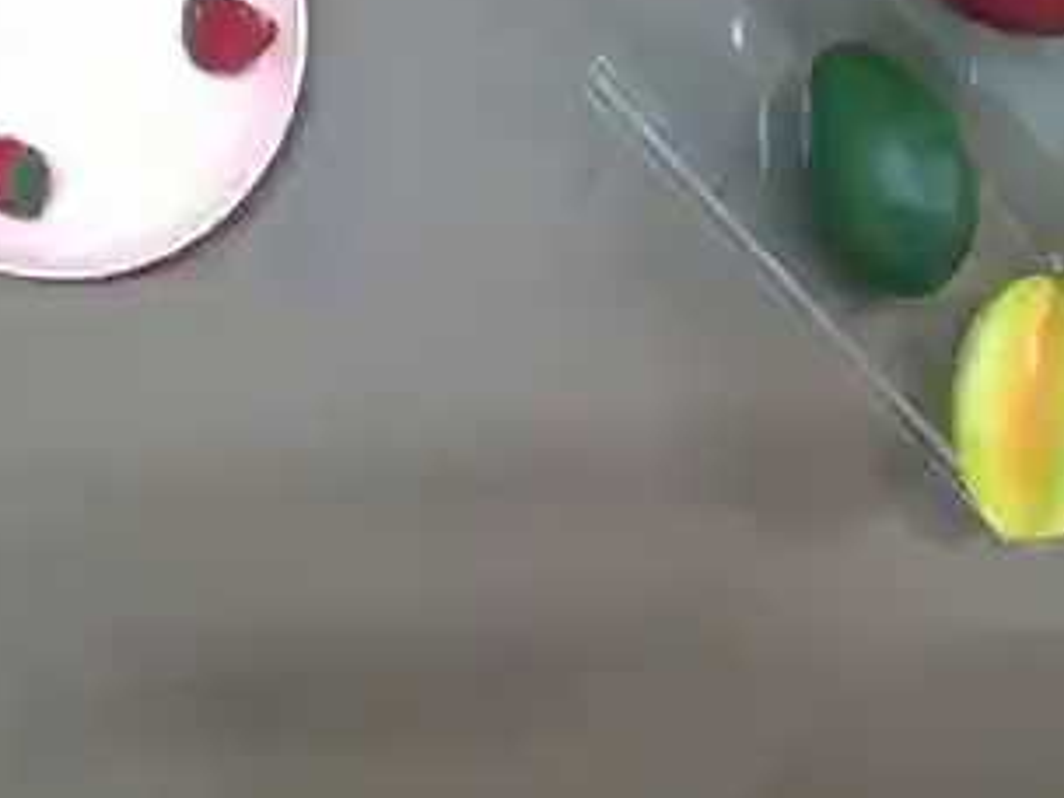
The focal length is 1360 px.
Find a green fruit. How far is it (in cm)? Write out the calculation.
Location: (880, 145)
Edge pixels: (889, 57), (889, 292)
Apparent size = 292 - 57 = 235 px
Actual size ≈ 8.5 cm
Distance = focal length * actual size / apparent size = 1360 * 8.5 / 235 = 49.2 cm
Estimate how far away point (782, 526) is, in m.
0.601
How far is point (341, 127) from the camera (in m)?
0.563
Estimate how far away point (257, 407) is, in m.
0.587
